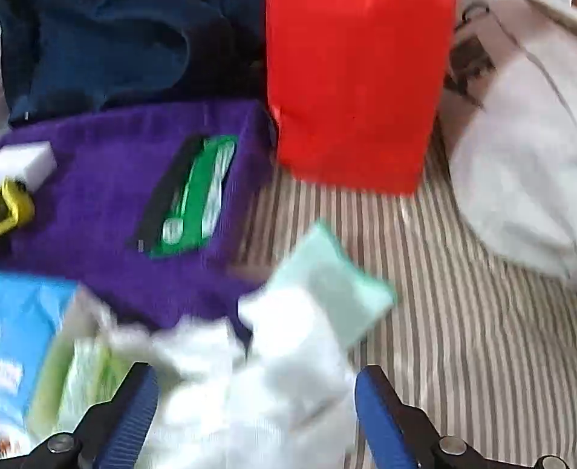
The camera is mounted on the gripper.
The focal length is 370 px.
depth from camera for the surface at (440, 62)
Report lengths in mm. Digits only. 195
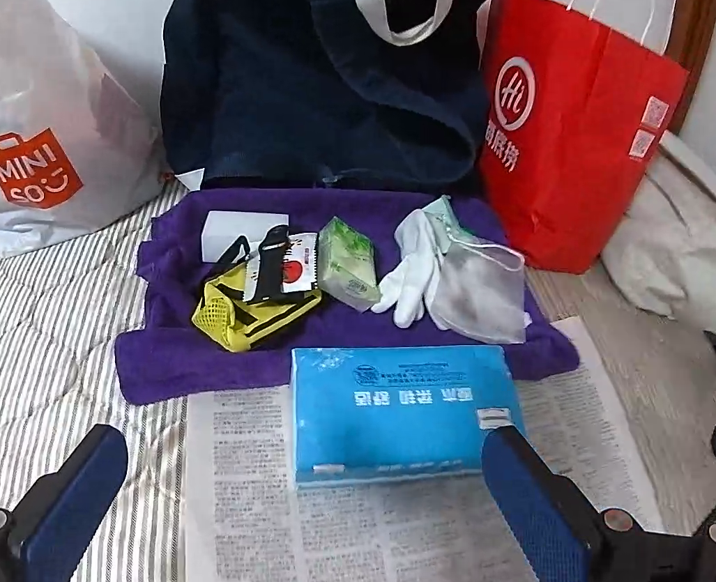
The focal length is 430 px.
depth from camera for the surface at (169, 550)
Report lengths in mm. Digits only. 225
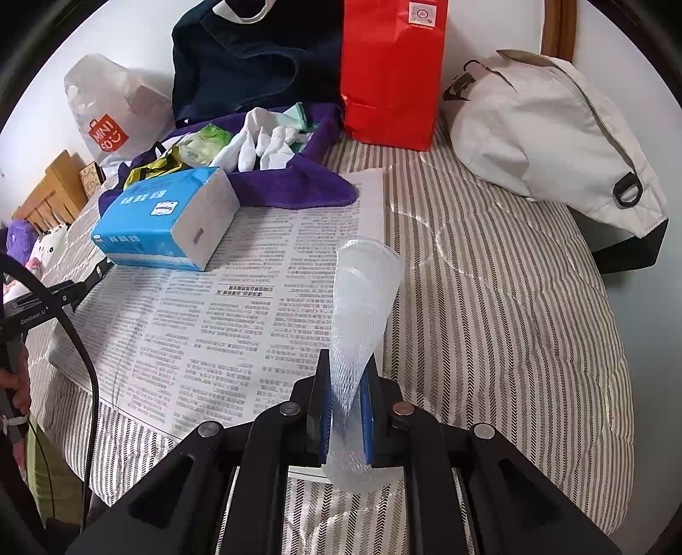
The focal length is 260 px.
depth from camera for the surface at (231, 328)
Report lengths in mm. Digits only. 170
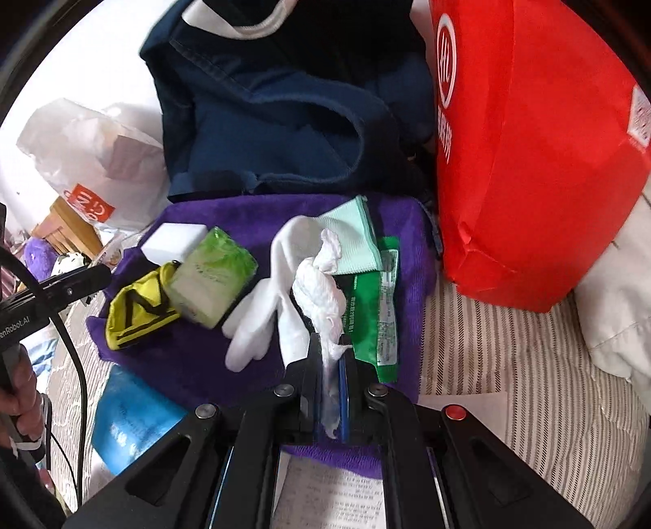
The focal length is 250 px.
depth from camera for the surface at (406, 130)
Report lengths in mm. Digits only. 200
